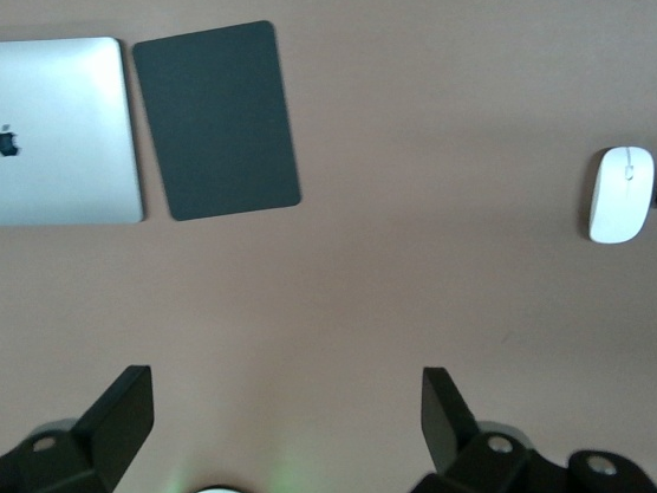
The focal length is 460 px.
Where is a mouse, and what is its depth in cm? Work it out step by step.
Pixel: (623, 189)
Edge pixels: (614, 243), (630, 147)
Span in pixels = √((630 - 614)² + (243 - 147)²) = 97 px
True span ≈ 11.1 cm
Distance from the camera = focal length · true span / span in pixels = 460 · 11.1 / 97 = 52.6 cm
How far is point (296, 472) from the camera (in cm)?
65.8
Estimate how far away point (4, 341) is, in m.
0.62
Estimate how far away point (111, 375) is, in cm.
62.6
